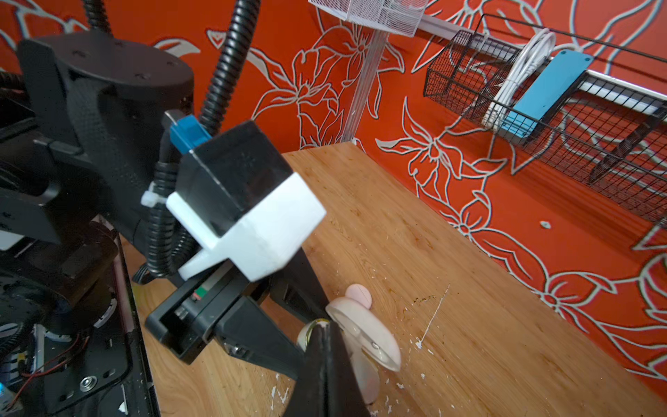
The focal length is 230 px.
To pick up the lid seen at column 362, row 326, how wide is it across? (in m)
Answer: Something like 0.017m.
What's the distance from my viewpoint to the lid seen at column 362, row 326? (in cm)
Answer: Its depth is about 14.0cm.
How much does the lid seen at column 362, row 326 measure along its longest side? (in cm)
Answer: About 5.1cm, I think.
